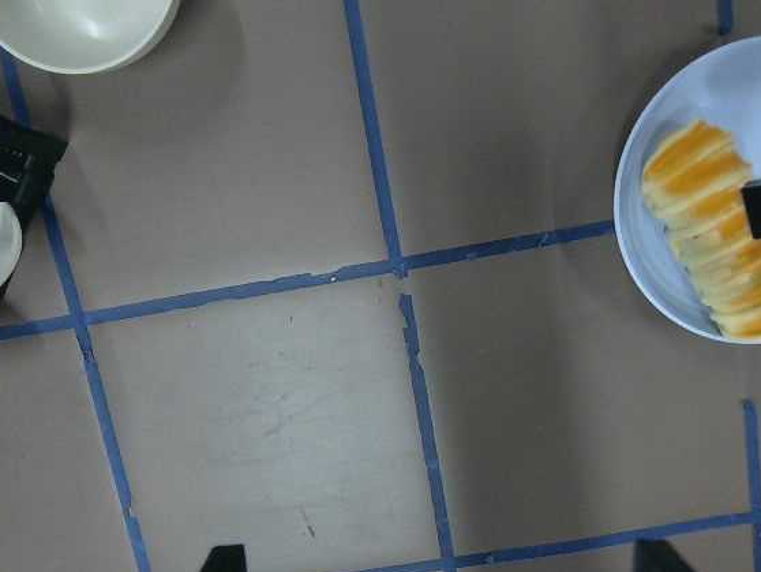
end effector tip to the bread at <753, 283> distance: 34 centimetres
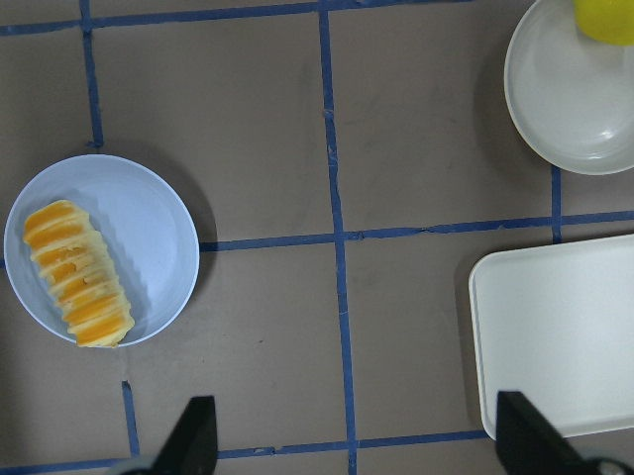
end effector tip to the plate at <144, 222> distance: 39 centimetres
